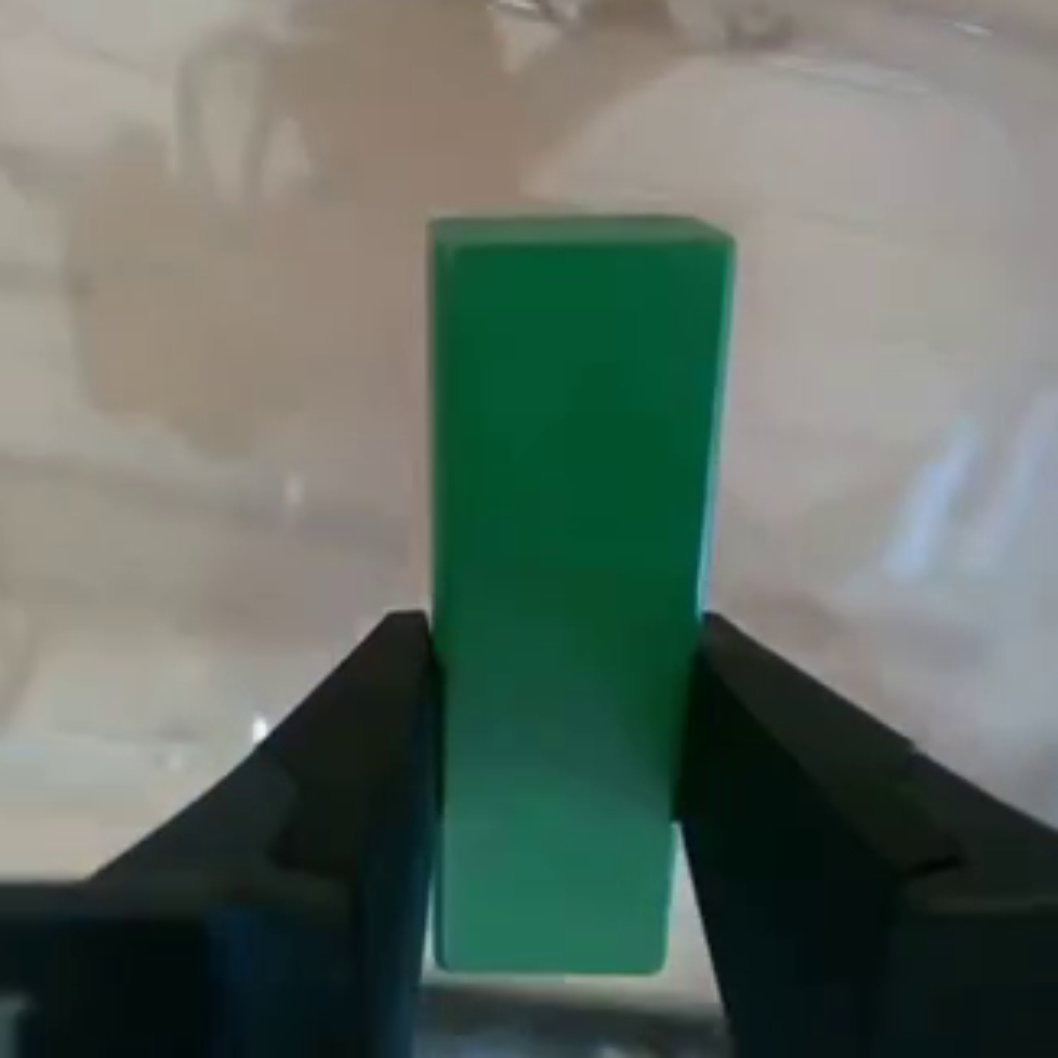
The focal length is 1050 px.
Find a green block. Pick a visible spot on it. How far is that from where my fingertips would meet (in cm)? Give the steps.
Where the fingertips would meet: at (558, 646), depth: about 10.9 cm
Green block: at (579, 300), depth: about 7.7 cm
Ahead = object depth - fingertip depth = 7.7 - 10.9 = -3.2 cm
Right of the fingertips: about -0.2 cm
Down from the fingertips: about -3.1 cm
Total distance = sqrt(ahead^2 + right^2 + down^2) = sqrt((-3.2)^2 + (-0.2)^2 + (-3.1)^2) = 4.5 cm
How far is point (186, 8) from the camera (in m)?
0.138
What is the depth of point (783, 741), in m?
0.073
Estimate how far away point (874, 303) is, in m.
0.154
